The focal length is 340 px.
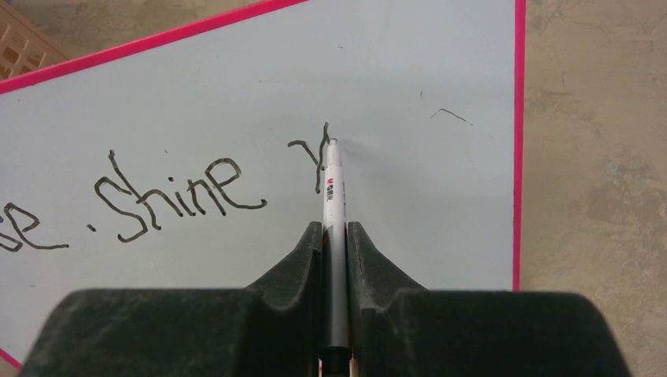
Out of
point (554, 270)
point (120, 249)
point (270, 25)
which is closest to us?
point (270, 25)

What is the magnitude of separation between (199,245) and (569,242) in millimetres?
354

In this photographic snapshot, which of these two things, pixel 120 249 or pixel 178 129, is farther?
pixel 120 249

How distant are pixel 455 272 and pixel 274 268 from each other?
0.697ft

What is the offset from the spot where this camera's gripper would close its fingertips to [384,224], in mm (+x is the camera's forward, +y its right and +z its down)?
(90, 32, 6)

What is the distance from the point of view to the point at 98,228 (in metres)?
0.22

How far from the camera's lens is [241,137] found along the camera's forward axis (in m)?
0.20

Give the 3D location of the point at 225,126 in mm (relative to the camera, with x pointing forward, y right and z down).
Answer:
(195, -66, -39)

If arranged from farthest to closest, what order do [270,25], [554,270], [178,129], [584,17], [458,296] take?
[584,17], [554,270], [178,129], [270,25], [458,296]

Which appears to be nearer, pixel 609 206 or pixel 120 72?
pixel 120 72

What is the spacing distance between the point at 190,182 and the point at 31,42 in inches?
14.00

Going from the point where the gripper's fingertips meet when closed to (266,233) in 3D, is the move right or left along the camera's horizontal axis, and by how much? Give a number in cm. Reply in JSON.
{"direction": "left", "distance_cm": 4.9}

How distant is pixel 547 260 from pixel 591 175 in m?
0.11

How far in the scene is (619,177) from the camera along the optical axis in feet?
1.20

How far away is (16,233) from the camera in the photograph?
0.21 metres

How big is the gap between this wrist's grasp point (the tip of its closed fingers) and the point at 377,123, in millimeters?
82

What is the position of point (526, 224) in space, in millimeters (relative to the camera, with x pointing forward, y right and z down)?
(362, 199, 32)

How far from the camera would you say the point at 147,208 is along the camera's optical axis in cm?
21.5

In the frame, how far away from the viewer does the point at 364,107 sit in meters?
0.20

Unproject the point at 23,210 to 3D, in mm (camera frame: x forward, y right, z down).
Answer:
(207, -194, 10)

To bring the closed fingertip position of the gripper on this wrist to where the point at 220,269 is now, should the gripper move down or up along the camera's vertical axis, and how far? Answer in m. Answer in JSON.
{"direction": "down", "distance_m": 0.039}

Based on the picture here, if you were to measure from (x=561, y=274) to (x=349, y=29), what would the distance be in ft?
1.05

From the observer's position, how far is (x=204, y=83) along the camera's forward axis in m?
0.18

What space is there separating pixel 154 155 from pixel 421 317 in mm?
207

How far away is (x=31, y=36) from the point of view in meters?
0.39

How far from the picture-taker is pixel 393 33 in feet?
0.59
